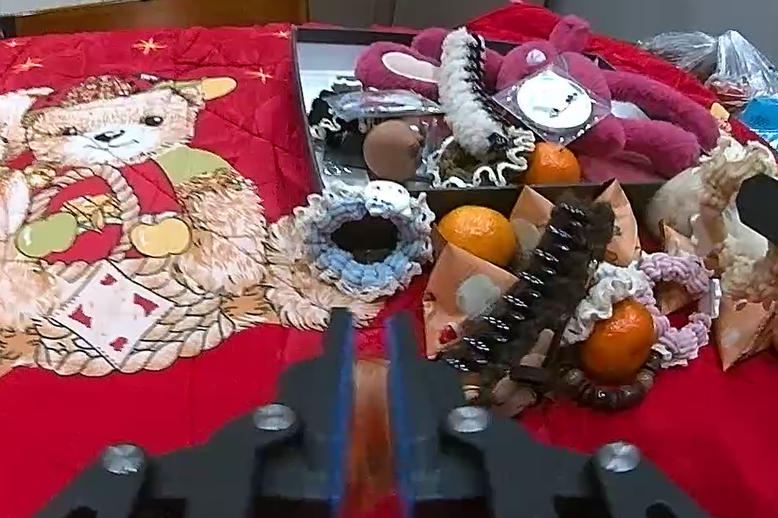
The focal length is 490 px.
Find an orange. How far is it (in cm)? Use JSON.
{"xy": [477, 230], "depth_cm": 22.4}
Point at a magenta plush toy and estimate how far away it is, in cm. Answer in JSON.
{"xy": [657, 133], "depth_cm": 32.8}
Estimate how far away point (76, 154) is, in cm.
28.1
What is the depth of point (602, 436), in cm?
17.8
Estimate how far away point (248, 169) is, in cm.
29.3
